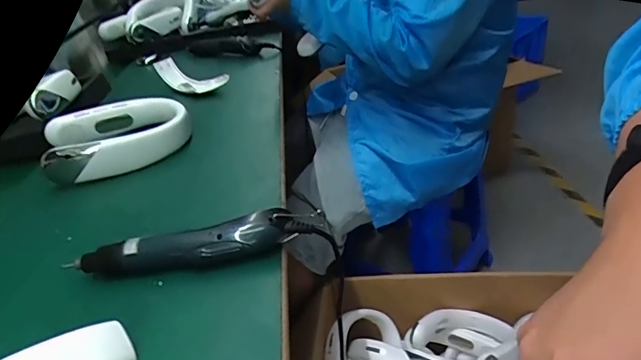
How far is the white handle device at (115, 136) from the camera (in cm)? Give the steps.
Edge pixels: (40, 159), (190, 121)
Real size across the line of sight ≈ 23.6 cm
Size in the image = √((190 - 40)² + (159 - 121)²) = 155 px
Focal length ≈ 450 px
Depth = focal length · real size / size in the image = 450 · 23.6 / 155 = 68.5 cm
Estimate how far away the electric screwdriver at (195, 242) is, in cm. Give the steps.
Edge pixels: (63, 266), (300, 217)
Real size across the line of sight ≈ 23.7 cm
Size in the image = √((300 - 63)² + (266 - 217)²) = 242 px
Depth = focal length · real size / size in the image = 450 · 23.7 / 242 = 44.1 cm
